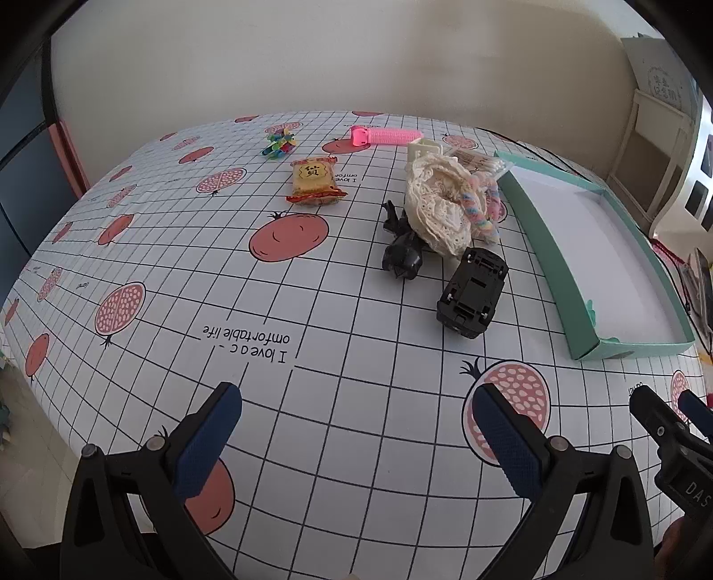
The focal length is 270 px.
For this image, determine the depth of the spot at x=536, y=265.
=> 207mm.
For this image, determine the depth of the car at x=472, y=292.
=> 157mm.
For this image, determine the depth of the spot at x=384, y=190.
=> 272mm.
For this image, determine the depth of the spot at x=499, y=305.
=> 182mm.
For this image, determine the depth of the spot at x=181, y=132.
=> 539mm.
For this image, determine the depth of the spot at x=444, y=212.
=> 174mm.
